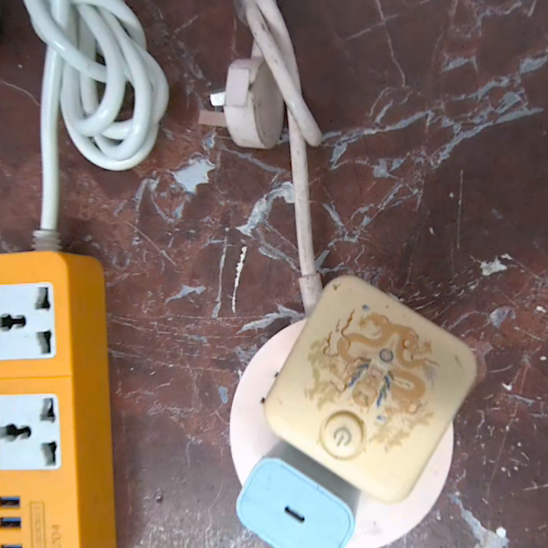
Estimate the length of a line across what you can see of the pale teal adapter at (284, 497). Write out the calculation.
Real span ≈ 4.3 cm
Endpoints: (250, 474), (348, 541)
Span in the image = sqrt((348 - 250)^2 + (541 - 474)^2) = 119 px
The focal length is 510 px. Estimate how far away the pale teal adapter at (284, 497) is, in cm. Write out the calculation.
Distance from the camera = focal length * real span / span in the image = 510 * 4.3 / 119 = 18.4 cm
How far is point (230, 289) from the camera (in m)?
0.264
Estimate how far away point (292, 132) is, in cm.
23.8
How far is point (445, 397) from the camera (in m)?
0.165
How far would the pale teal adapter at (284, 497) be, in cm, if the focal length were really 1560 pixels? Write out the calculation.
Distance from the camera = focal length * real span / span in the image = 1560 * 4.3 / 119 = 56.4 cm
